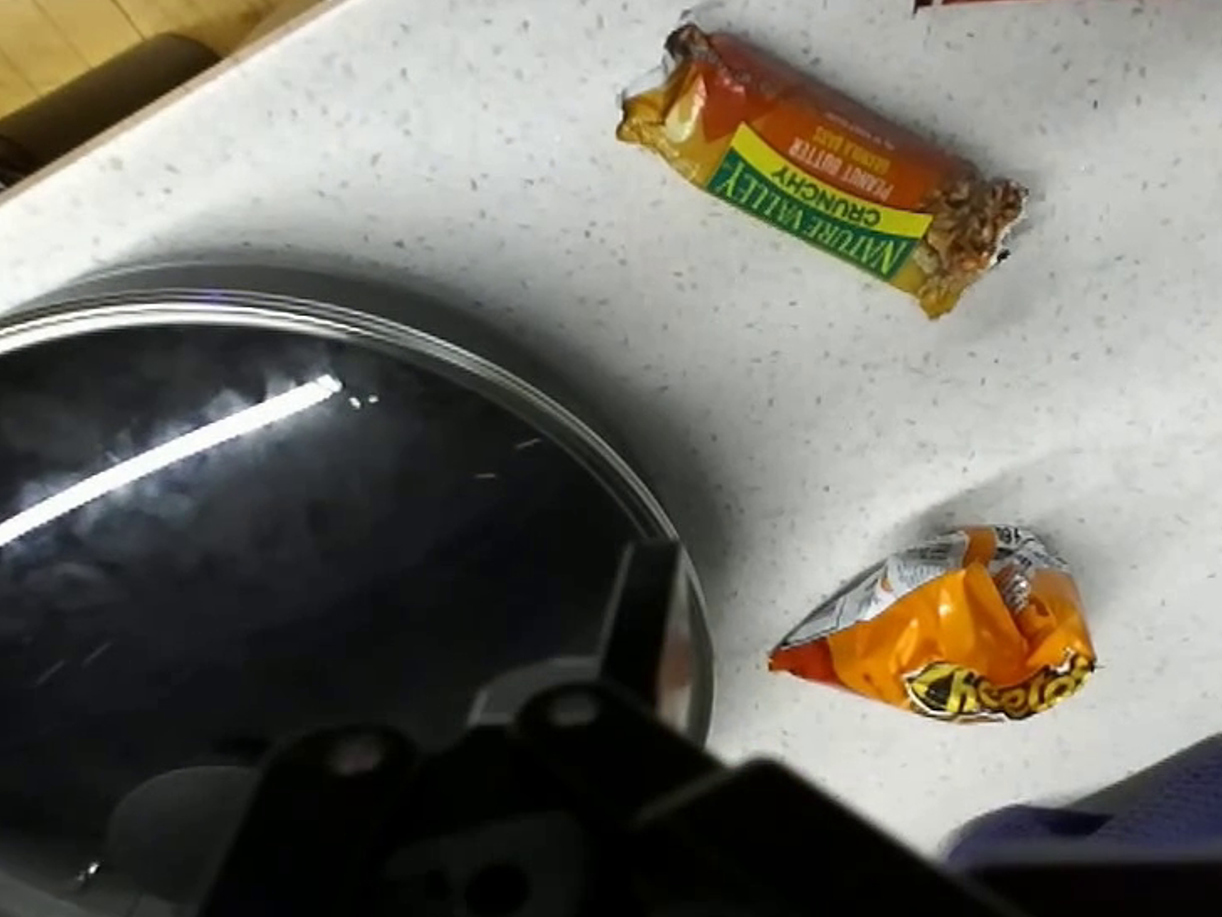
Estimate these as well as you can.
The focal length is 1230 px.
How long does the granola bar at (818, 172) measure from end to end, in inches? 4.6 inches.
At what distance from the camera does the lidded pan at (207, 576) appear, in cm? It's roughly 40.4 centimeters from the lens.
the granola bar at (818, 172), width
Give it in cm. Looks like 4.4 centimeters.
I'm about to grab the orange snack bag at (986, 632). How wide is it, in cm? roughly 6.5 centimeters
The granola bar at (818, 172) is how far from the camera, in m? It's roughly 0.349 meters from the lens.
